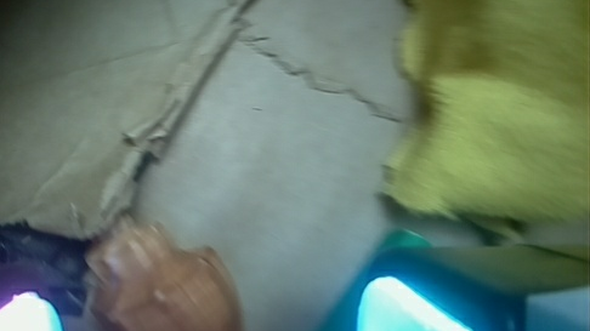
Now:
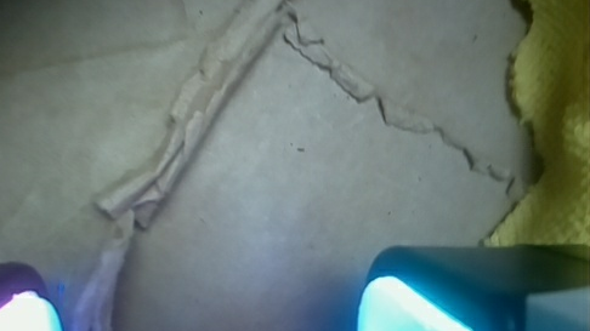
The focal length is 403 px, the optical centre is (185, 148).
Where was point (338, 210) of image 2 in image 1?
[283, 146]
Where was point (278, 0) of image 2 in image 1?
[233, 15]
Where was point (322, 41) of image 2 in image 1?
[266, 38]
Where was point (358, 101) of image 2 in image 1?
[293, 75]
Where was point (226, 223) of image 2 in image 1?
[210, 158]
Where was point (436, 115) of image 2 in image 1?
[347, 81]
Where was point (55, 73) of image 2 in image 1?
[94, 70]
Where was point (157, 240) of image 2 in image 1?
[166, 172]
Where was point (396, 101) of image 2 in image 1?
[319, 73]
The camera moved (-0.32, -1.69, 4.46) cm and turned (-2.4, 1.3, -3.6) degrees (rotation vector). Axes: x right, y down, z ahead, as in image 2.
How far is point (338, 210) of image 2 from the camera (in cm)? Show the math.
Match in image 1: (283, 146)
Lens distortion: small
Without the rotation = (283, 146) rotated by (2.4, -1.3, 3.6) degrees = (274, 135)
Disparity in y = 135 - 210 = -75 px
Pixels from centre = 135 - 148 = -13 px
Depth = (focal length * move down - pixels from centre * move ahead) / disparity = (403 * (-1.69) - (-13) * 4.46) / (-75) = (-681.07 - (-57.98)) / (-75) = -623.09 / (-75) = 8.3 cm
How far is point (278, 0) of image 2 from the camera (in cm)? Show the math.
Match in image 1: (233, 15)
Lens distortion: small
Without the rotation = (233, 15) rotated by (2.4, -1.3, 3.6) degrees = (233, -1)
Disparity in x = 233 - 278 = -45 px
Pixels from centre = 233 - 185 = 48 px
Depth = (focal length * move right - pixels from centre * move ahead) / disparity = (403 * (-0.32) - 48 * 4.46) / (-45) = (-128.96 - 214.08) / (-45) = -343.04 / (-45) = 7.6 cm
